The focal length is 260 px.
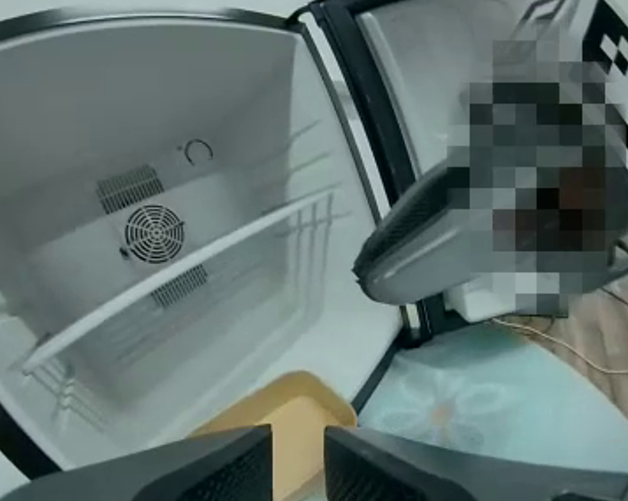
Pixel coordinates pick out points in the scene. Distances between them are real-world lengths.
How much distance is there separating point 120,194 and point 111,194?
0.037 ft

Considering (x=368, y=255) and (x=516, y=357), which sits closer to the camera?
(x=368, y=255)

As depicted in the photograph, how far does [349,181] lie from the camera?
1.062 ft

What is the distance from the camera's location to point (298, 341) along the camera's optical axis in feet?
1.476

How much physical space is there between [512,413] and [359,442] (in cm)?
26.3

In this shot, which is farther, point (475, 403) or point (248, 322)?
point (248, 322)

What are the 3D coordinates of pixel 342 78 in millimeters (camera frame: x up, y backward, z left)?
(191, -273, -32)

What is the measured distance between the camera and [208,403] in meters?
0.345

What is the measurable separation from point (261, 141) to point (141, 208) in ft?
0.612

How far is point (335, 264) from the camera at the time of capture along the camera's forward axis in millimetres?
392

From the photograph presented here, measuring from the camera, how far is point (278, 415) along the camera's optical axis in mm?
268

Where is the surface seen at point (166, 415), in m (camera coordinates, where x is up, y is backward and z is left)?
(-0.232, -0.302, 0.213)

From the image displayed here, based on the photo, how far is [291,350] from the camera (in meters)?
0.438

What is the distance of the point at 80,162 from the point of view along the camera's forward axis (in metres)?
0.251

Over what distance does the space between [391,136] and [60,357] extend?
42.9cm

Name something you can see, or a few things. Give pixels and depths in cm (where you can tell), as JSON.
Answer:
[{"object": "container", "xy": [298, 421], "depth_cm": 26.3}, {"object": "bare wire shelf", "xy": [178, 289]}]

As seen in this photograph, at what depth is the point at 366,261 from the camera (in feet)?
0.509

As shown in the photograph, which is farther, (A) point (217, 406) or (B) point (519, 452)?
(A) point (217, 406)
